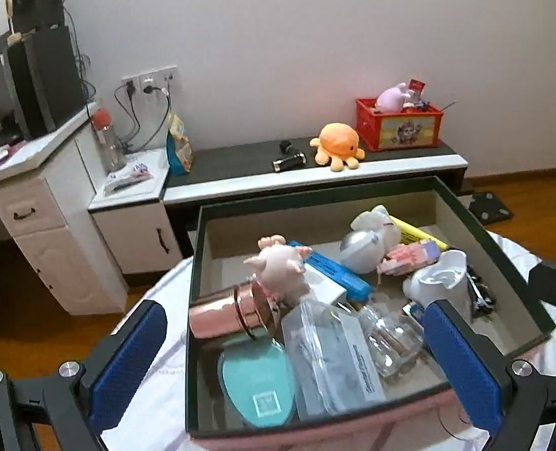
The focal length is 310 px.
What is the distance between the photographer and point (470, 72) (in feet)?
3.89

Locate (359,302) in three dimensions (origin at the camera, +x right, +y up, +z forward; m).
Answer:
(0.074, -0.072, 0.273)

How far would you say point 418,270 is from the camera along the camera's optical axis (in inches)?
10.08

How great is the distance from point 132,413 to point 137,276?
1119 mm

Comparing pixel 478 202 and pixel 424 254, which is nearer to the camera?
pixel 424 254

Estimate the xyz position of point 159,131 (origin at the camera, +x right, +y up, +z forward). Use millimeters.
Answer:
(-508, 394, 1214)

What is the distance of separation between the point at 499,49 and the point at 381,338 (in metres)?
1.69

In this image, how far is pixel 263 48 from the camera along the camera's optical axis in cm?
107.4

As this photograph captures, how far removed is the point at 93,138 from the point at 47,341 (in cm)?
90.0

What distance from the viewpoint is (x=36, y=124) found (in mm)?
798

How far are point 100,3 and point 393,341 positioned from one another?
4.582 feet

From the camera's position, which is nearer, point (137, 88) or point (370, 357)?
point (370, 357)

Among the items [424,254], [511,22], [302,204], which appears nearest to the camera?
[424,254]

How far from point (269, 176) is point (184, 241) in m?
0.41

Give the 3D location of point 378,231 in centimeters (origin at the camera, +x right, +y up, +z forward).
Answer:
(9.7, -0.7, 29.0)

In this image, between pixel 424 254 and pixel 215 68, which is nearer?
pixel 424 254

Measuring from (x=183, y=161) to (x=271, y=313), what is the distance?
1024 mm

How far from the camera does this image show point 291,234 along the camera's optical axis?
0.35 metres

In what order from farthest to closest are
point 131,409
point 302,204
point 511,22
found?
point 511,22 > point 302,204 > point 131,409

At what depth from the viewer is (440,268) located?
0.797 feet

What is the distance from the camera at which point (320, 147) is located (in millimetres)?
1109

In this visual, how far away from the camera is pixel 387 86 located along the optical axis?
1220mm

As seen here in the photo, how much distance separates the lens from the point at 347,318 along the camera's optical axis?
0.23m
